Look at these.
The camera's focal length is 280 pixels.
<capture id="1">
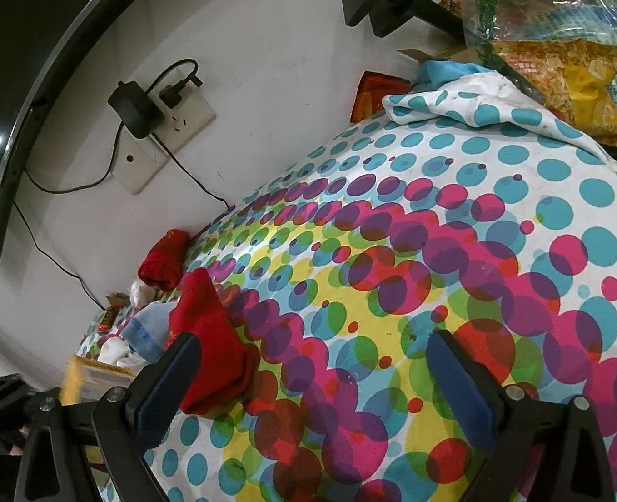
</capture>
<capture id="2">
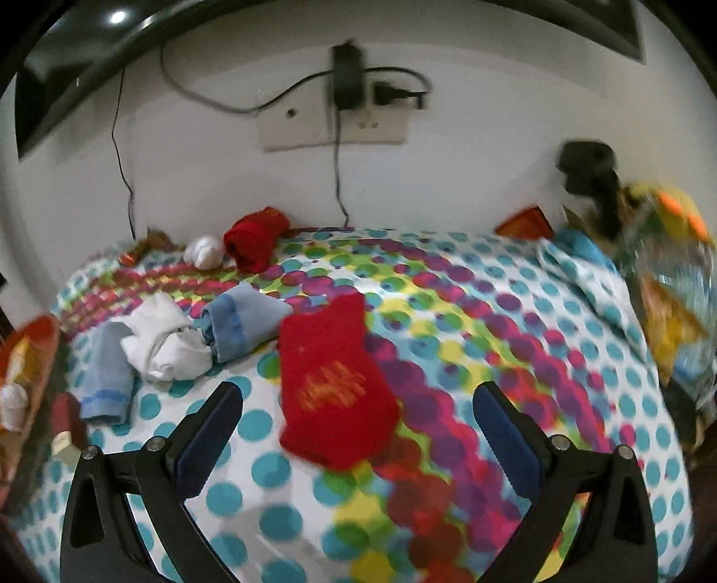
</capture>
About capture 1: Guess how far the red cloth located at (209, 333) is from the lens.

about 16.7 cm

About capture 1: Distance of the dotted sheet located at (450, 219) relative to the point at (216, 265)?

about 24.5 cm

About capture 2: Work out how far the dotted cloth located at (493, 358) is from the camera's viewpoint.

about 19.2 cm

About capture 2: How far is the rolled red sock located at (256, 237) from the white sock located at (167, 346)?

about 15.2 cm

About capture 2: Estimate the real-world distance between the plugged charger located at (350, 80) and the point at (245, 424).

about 29.7 cm

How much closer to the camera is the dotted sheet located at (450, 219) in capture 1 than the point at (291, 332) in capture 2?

2.4 cm

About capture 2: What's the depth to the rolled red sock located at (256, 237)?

about 27.2 cm

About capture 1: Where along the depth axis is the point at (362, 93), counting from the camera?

about 30.1 cm

